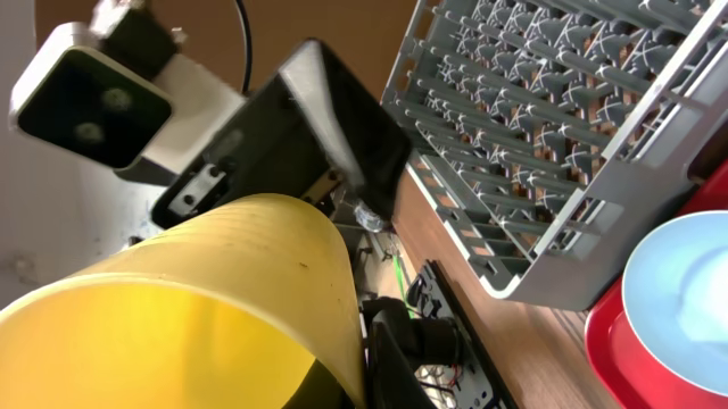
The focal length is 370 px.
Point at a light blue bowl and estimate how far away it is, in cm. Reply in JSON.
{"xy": [676, 273], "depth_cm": 29.1}
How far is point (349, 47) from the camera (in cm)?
75.4
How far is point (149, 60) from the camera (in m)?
0.146
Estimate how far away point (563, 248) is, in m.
0.324
